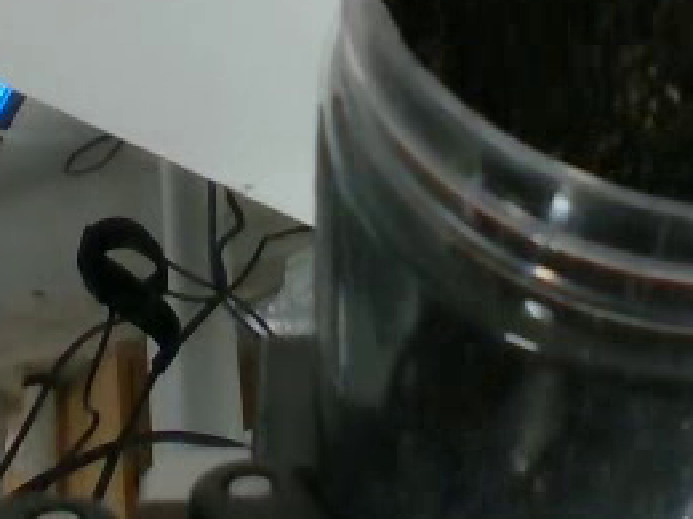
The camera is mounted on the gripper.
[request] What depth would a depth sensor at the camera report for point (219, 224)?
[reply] Looks like 91.8 centimeters.
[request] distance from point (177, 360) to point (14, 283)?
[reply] approx 88.6 centimeters
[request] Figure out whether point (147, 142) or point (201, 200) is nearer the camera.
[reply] Point (147, 142) is nearer.
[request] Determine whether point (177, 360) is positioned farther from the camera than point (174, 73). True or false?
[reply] true
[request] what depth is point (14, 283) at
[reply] Approximately 173.0 centimeters.
